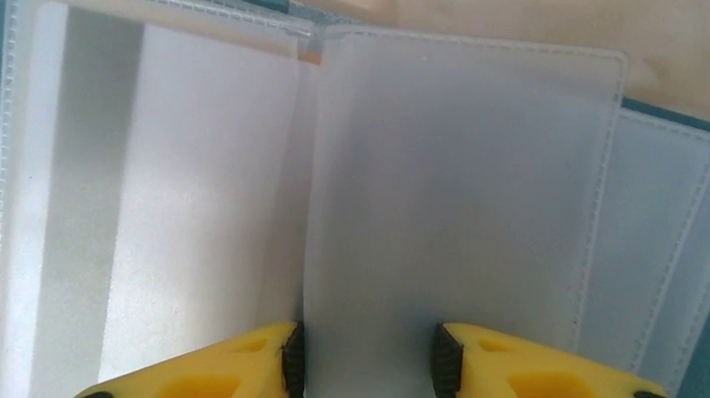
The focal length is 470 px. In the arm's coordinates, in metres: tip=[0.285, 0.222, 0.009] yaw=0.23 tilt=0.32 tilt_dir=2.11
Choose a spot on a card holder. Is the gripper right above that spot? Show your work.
Card holder: pixel (702, 236)
Where the gripper would land: (374, 343)
Gap right in the image ~ 0.059 m
Gap up in the image ~ 0.024 m
Image right, in the arm's axes = (cos(yaw), sin(yaw)) = (cos(0.23), sin(0.23)) = (0.974, 0.228)
Image up, in the arm's axes = (-sin(yaw), cos(yaw)) = (-0.228, 0.974)
Move = gap right * image right + gap up * image up = 0.059 * (0.974, 0.228) + 0.024 * (-0.228, 0.974) = (0.052, 0.037) m
Target = tip + move = (0.285, 0.222) + (0.052, 0.037) = (0.337, 0.259) m
Length of the move = sqrt(0.052**2 + 0.037**2) = 0.064 m
Lined up (within 0.02 m)? 0.064 >= 0.02, so no
